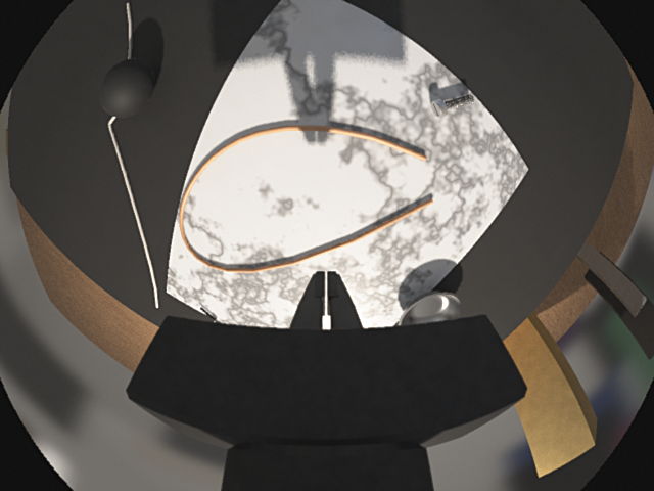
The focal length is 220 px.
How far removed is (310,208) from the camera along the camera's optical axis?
189mm

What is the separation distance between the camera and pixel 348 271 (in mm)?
222

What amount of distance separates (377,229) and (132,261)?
326 mm

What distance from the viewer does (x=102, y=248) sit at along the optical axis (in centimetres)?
21.5

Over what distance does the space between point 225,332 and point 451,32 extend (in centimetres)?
26.4

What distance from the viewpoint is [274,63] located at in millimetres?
127

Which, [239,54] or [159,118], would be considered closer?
[239,54]

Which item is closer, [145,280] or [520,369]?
[145,280]

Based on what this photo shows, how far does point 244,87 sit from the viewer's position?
0.136 metres

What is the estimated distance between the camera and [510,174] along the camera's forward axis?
0.163m

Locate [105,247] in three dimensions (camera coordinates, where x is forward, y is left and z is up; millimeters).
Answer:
(214, 340, -2)

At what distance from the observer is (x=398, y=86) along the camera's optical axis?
13.5 cm

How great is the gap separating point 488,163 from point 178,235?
1.079 ft

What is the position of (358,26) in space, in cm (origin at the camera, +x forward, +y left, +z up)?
(10.9, -2.4, 17.2)

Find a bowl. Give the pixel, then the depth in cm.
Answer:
(432, 308), 24.6 cm

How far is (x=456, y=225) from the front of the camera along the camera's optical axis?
0.194 metres

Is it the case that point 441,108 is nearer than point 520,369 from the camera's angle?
Yes

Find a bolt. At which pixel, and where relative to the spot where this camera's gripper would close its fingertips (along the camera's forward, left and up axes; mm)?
(442, 107), offset (-16, -89, 129)

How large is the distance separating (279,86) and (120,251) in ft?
0.999
